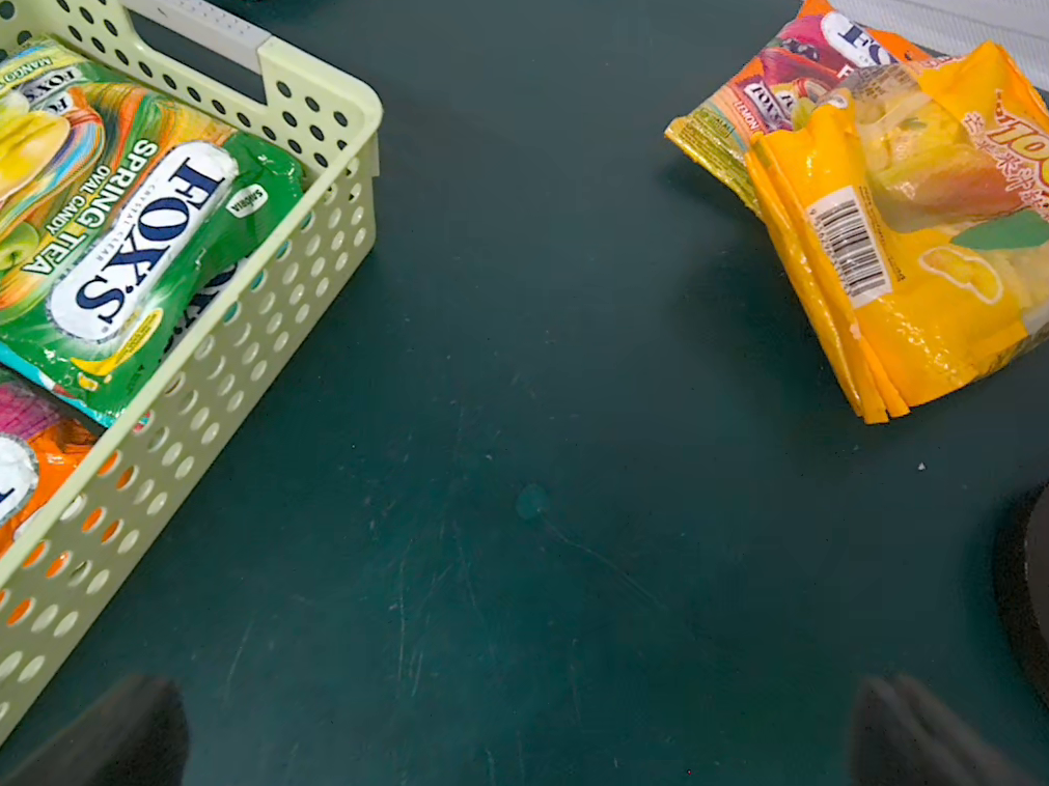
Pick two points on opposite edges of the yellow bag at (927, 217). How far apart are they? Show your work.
Real span ≈ 14.1 cm
Endpoints: (845, 83), (1013, 357)
Span in pixels = sqrt((1013 - 845)^2 + (357 - 83)^2) = 321 px
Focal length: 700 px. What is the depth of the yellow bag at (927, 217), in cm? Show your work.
Depth = focal length * real span / span in pixels = 700 * 14.1 / 321 = 30.7 cm
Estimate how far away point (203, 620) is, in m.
0.270
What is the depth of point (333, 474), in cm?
30.3
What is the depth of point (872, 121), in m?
0.346
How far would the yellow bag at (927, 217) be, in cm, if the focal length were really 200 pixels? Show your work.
Depth = focal length * real span / span in pixels = 200 * 14.1 / 321 = 8.8 cm
